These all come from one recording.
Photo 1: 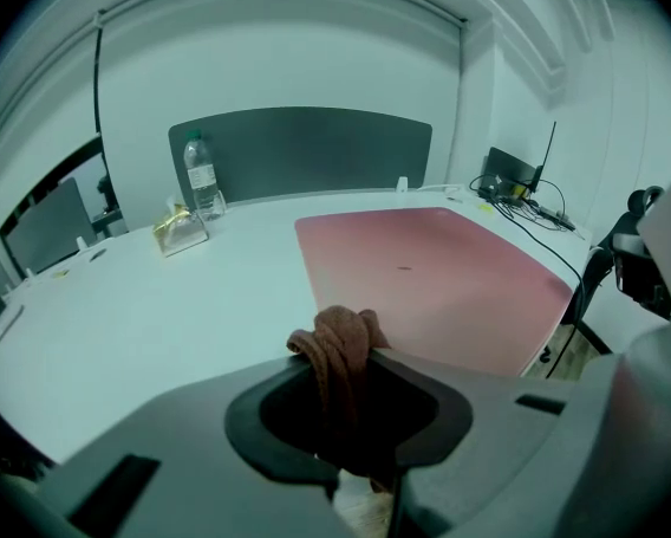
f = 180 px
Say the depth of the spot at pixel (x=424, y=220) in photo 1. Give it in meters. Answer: The spot at pixel (x=424, y=220) in photo 1 sits about 0.378 m away.
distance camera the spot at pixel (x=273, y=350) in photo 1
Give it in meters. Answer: 0.149 m.
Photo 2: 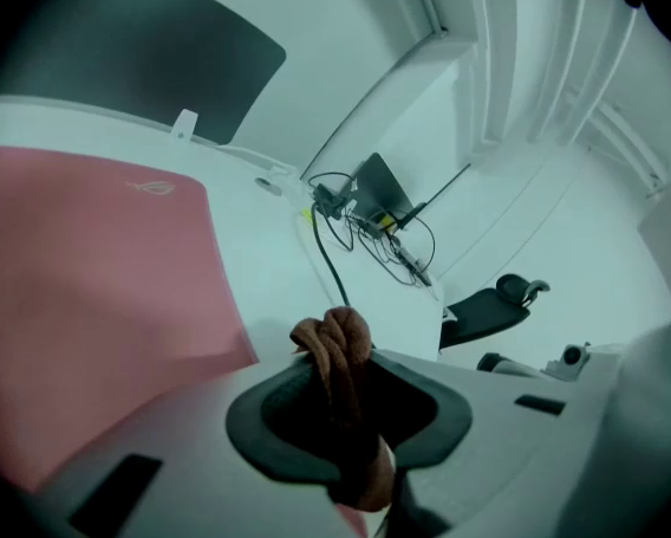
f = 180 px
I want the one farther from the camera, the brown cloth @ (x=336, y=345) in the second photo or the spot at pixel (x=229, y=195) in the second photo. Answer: The spot at pixel (x=229, y=195) in the second photo, by depth.
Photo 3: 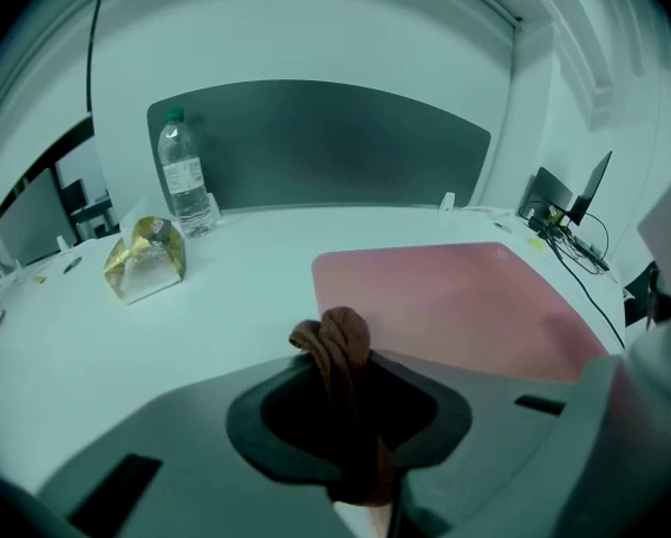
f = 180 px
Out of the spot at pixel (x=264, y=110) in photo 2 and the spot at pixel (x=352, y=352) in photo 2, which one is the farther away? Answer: It's the spot at pixel (x=264, y=110) in photo 2.
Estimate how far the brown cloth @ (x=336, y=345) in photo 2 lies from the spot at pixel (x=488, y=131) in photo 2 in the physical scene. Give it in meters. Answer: Just about 1.934 m.
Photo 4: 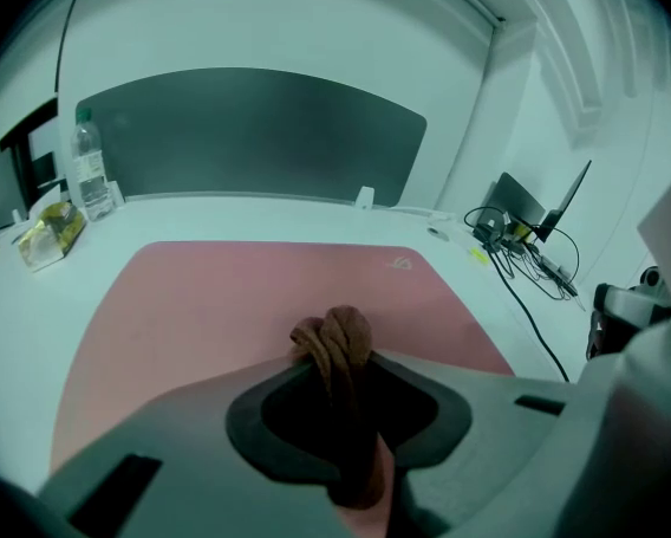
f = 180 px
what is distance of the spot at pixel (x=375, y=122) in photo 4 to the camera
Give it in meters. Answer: That's 0.297 m.
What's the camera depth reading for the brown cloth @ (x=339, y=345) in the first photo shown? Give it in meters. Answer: About 0.098 m.
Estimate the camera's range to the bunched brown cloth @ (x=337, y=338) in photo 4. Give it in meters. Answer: Depth: 0.096 m.
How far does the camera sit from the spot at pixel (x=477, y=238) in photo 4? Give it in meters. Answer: Its depth is about 0.392 m.
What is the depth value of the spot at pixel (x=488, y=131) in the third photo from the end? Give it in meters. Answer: It's about 0.953 m away.
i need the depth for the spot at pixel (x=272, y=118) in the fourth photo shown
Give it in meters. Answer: It's about 0.257 m away.
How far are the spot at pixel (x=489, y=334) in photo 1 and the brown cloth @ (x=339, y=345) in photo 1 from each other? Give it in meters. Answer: Around 0.170 m, point to point.
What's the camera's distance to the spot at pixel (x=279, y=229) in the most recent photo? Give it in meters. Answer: That's 0.275 m.
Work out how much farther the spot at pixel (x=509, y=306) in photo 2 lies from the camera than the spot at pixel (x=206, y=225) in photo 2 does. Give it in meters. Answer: 0.356 m more distance.
